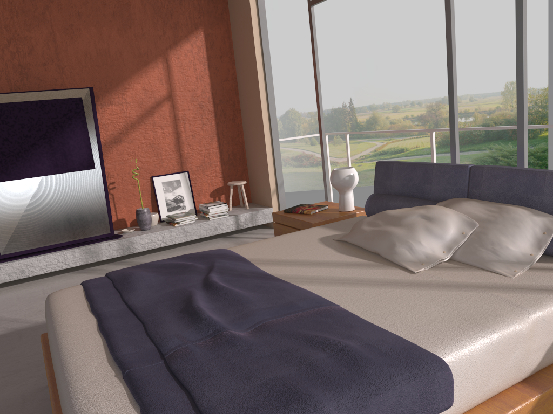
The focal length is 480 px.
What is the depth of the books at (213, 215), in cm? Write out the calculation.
Opposite edges: (201, 215), (228, 213)
True size ~ 31.7 cm
Apparent size = sqrt((228 - 201)**2 + (215 - 213)**2) = 27 px
Depth = focal length * true size / apparent size = 480 * 31.7 / 27 = 563.6 cm
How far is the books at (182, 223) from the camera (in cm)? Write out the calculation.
Opposite edges: (166, 222), (195, 220)
True size ~ 33.2 cm
Apparent size = sqrt((195 - 166)**2 + (222 - 220)**2) = 29 px
Depth = focal length * true size / apparent size = 480 * 33.2 / 29 = 549.5 cm
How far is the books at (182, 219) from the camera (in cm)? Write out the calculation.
Opposite edges: (165, 220), (196, 218)
True size ~ 35.9 cm
Apparent size = sqrt((196 - 165)**2 + (220 - 218)**2) = 31 px
Depth = focal length * true size / apparent size = 480 * 35.9 / 31 = 555.9 cm
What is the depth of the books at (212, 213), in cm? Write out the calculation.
Opposite edges: (201, 212), (228, 208)
True size ~ 31.7 cm
Apparent size = sqrt((228 - 201)**2 + (212 - 208)**2) = 27 px
Depth = focal length * true size / apparent size = 480 * 31.7 / 27 = 563.6 cm
